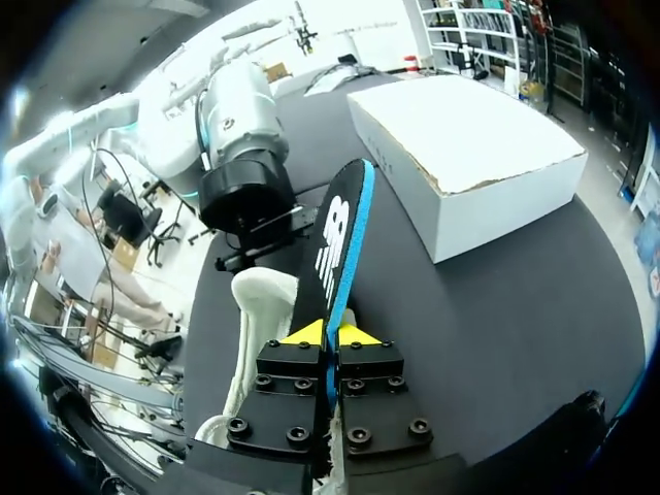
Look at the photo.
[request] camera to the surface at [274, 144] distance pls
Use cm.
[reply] 22.2 cm
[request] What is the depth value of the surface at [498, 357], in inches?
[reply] 5.6 in
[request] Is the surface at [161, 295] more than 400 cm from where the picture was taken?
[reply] No
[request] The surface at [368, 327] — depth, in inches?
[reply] 8.4 in
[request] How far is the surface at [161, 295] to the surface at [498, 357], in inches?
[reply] 95.7 in
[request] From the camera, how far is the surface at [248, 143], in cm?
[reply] 20.3 cm
